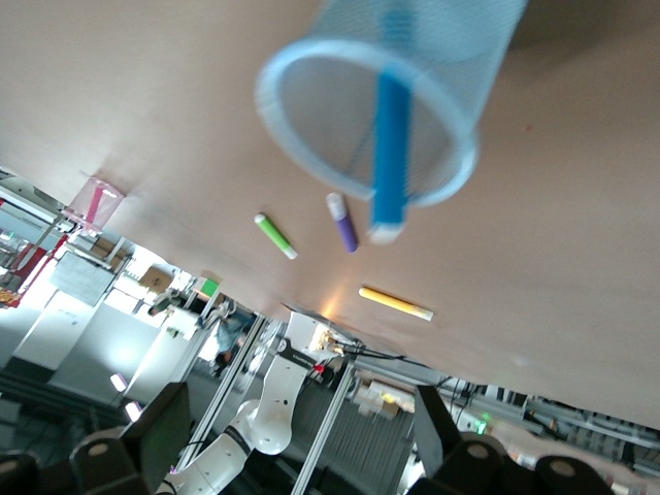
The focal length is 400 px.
How far in front of the tool tip does the cup at <308, 114> sit along the tool axis, ignoring sideways offset, in cm? Round it. 4
wrist view, fingers at the cup at <308, 114>, up or down? up
